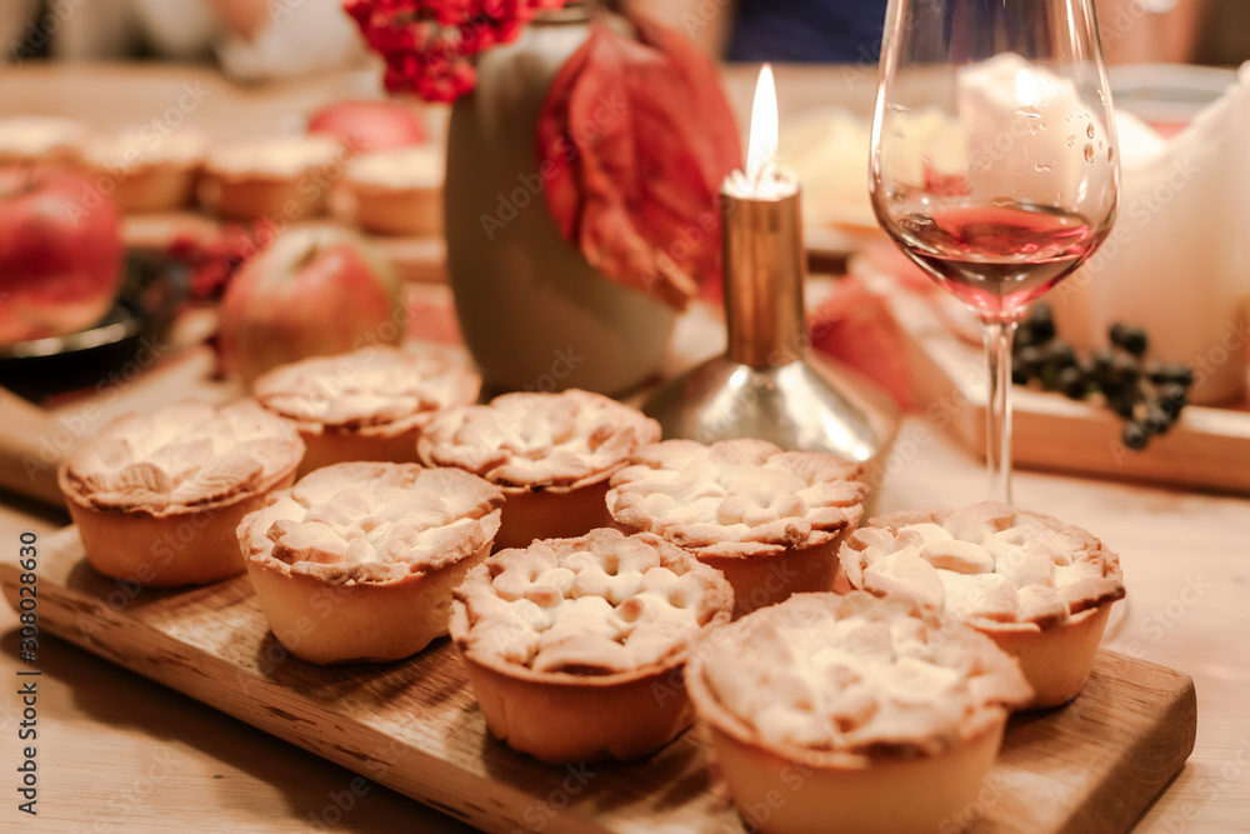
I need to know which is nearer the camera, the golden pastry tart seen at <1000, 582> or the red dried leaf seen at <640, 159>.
golden pastry tart
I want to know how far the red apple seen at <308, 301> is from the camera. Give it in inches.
27.7
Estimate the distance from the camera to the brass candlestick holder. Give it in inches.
23.9
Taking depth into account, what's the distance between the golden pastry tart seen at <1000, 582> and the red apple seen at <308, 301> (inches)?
12.8
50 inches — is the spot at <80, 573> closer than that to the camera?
Yes
